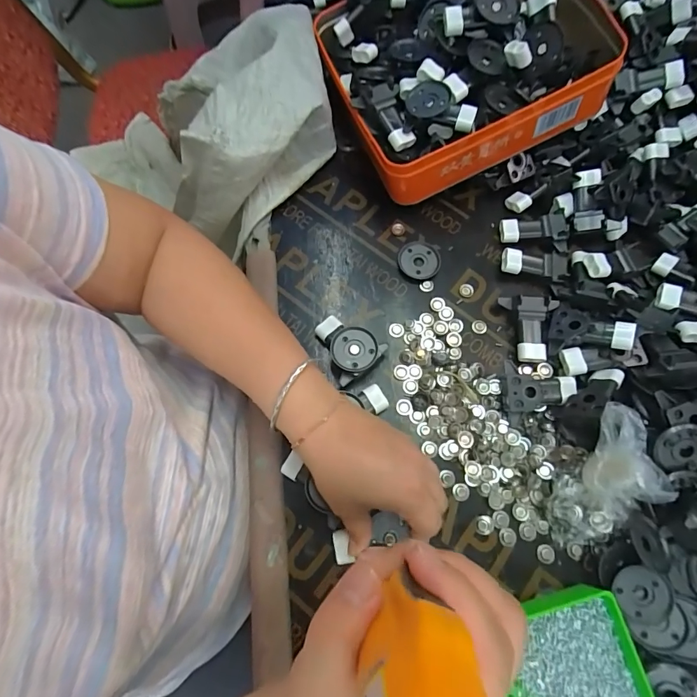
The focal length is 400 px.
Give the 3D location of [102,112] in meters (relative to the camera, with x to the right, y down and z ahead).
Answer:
(-0.514, -0.491, 0.843)

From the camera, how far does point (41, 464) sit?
8.06 inches

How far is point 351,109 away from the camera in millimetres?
404

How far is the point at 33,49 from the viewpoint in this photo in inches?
30.39

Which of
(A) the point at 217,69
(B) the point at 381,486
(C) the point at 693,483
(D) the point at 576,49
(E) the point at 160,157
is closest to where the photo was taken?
(B) the point at 381,486

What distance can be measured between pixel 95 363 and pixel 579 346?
39.1 centimetres

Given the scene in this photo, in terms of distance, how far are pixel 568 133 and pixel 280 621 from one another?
0.554 m

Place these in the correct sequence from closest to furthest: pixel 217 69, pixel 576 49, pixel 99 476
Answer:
pixel 99 476
pixel 576 49
pixel 217 69

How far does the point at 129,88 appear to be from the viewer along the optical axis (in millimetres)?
857

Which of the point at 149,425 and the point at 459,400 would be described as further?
the point at 459,400

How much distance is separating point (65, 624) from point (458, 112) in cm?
48.2

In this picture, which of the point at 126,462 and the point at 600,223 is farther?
the point at 600,223

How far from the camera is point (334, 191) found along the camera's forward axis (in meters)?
0.457

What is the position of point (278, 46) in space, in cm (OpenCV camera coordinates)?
(-7.0, -30.3, 40.5)

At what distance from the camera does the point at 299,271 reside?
1.389ft

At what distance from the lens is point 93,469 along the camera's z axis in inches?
8.98

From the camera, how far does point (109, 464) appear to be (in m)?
0.237

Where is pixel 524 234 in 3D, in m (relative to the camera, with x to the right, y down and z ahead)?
(0.187, -0.121, 0.429)

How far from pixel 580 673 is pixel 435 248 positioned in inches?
14.91

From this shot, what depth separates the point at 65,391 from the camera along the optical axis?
8.77 inches

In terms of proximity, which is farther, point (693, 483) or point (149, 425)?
point (693, 483)

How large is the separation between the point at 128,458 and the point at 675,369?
1.384ft

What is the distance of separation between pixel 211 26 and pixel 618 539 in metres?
1.518
